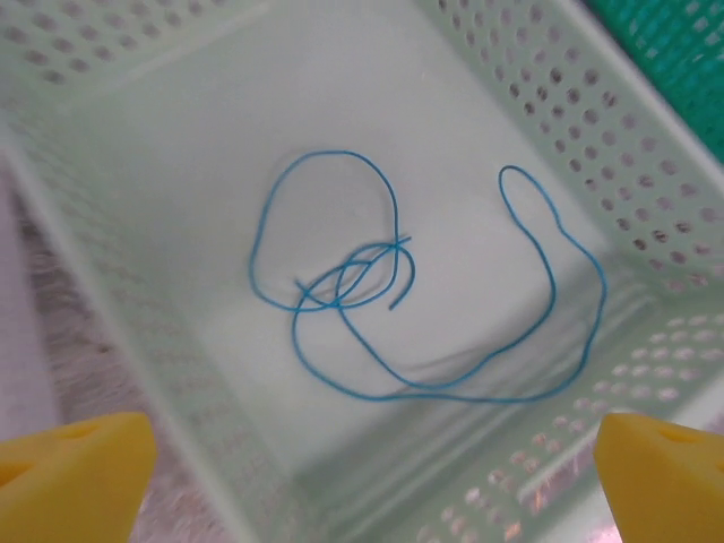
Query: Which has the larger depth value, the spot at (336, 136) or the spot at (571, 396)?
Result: The spot at (336, 136).
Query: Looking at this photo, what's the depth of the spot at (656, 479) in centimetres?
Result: Around 7.5 cm.
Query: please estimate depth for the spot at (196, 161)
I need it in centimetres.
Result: Around 26.3 cm.
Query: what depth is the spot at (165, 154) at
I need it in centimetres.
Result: Around 26.2 cm.
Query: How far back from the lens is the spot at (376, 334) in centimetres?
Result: Around 25.0 cm.
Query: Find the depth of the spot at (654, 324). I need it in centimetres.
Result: Around 25.2 cm.
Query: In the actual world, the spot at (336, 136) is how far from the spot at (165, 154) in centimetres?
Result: Around 10.2 cm.
